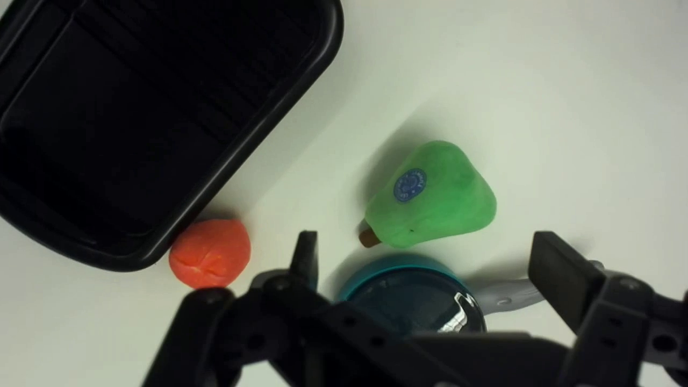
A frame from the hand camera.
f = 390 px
* **grip width for the pear:** 7.9 centimeters
